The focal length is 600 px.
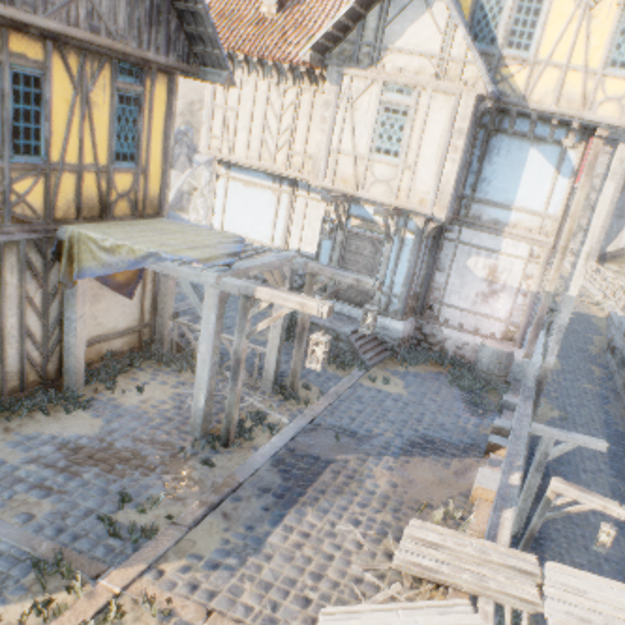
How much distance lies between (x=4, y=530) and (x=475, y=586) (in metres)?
6.13

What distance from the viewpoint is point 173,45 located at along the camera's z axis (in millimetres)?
12180

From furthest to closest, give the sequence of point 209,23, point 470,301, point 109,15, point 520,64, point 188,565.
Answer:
point 470,301 → point 520,64 → point 209,23 → point 109,15 → point 188,565

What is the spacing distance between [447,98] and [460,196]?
7.92 feet

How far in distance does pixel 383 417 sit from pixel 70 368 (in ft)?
20.7

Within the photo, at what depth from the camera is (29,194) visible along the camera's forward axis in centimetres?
1021

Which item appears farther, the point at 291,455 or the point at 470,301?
the point at 470,301

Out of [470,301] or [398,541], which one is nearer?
[398,541]

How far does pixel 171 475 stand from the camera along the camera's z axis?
945 centimetres

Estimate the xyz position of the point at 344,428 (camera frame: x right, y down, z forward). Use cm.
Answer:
(68, 242, 1206)

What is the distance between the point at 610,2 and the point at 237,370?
11956mm

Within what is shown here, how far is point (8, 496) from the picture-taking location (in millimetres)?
8364

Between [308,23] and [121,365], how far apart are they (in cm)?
1176

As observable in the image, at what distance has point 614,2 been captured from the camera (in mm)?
14038

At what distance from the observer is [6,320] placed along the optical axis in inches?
409

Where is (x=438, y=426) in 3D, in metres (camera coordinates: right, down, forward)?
(2.81, 2.58, 12.92)

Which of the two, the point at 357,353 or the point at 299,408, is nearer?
the point at 299,408

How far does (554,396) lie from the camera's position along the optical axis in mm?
21960

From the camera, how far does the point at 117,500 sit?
340 inches

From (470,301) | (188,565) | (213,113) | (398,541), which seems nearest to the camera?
(188,565)

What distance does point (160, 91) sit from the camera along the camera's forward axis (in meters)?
12.5

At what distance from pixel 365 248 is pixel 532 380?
602 cm

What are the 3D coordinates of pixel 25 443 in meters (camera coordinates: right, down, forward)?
(-4.47, 2.12, 9.69)
